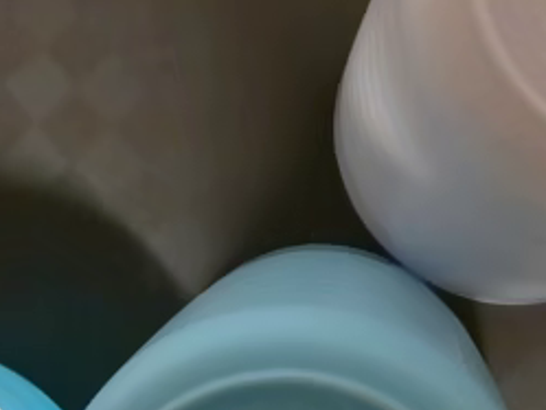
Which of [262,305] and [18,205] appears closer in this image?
[262,305]

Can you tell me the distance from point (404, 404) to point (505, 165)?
0.03 meters

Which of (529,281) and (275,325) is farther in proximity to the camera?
(529,281)

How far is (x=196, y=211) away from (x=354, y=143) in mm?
46

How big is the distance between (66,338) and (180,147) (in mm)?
51

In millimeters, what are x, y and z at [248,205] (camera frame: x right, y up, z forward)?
(-5, 0, 162)

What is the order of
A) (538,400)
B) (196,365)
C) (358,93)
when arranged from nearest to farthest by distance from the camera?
(196,365) → (358,93) → (538,400)

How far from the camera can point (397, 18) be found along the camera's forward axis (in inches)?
3.49

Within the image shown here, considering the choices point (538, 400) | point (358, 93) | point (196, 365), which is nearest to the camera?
point (196, 365)

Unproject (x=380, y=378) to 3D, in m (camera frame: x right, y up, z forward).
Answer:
(0.011, -0.018, 0.073)

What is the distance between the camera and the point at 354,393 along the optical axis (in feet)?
0.24

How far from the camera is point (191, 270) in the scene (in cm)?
16.1

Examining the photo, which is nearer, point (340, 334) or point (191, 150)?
point (340, 334)

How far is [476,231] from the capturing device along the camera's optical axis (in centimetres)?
10.3

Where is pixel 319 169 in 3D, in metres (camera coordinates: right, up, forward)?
(0.011, 0.008, 0.161)

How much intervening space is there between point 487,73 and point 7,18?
0.13 meters

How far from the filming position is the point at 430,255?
13.1 centimetres

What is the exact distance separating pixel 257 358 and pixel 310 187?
0.09m

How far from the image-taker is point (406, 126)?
0.10m

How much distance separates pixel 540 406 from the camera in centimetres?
14.9

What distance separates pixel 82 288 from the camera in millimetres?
164

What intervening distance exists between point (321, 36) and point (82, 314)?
0.08 m

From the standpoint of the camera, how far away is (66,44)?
0.17 metres
